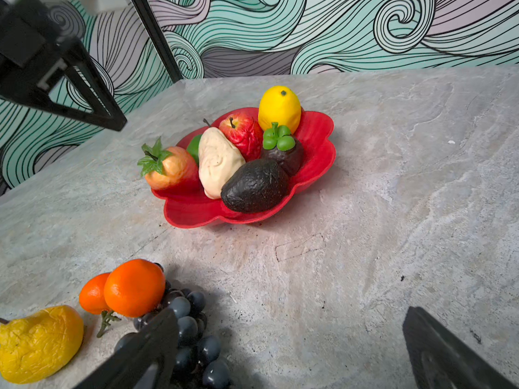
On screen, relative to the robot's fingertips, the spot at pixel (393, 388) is lower.
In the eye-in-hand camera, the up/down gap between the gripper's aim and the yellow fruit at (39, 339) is 4 inches down.
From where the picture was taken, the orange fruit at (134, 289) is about 7 inches away.
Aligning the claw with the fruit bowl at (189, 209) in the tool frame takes 5 inches left and 3 inches down.
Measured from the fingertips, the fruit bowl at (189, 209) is 9 inches away.
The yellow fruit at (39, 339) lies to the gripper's left.
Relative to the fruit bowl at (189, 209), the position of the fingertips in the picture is lower.
